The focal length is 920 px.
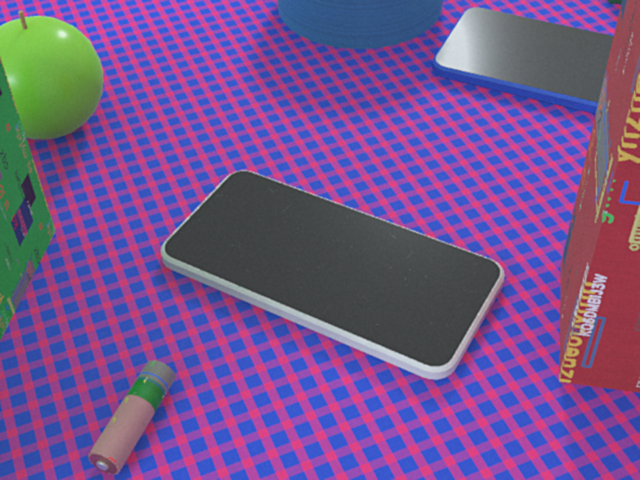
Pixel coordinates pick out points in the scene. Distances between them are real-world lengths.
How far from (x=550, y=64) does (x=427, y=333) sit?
0.228 m

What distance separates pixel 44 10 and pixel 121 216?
225 mm

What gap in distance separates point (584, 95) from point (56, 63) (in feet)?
0.981

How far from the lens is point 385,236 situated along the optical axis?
1.510 ft

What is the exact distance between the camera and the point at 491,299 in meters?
0.431

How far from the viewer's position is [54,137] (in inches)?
20.56

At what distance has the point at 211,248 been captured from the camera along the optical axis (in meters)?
0.457

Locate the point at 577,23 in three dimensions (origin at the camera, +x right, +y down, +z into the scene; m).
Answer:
(0.170, -0.143, 0.609)

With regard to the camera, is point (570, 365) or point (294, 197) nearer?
point (570, 365)

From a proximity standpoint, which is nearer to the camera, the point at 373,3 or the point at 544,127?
the point at 544,127

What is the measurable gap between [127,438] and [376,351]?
0.375 ft

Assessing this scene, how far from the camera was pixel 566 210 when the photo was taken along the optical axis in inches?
18.99

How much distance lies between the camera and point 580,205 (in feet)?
1.325

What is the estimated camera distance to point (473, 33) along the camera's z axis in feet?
1.929

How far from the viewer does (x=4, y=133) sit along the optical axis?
1.358 ft

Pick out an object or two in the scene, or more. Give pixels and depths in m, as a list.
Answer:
- battery (131, 417): 0.381 m

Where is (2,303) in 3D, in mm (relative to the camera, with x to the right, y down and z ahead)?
(-147, 29, 427)

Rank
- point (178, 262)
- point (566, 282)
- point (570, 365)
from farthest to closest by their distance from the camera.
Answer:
point (178, 262) → point (566, 282) → point (570, 365)
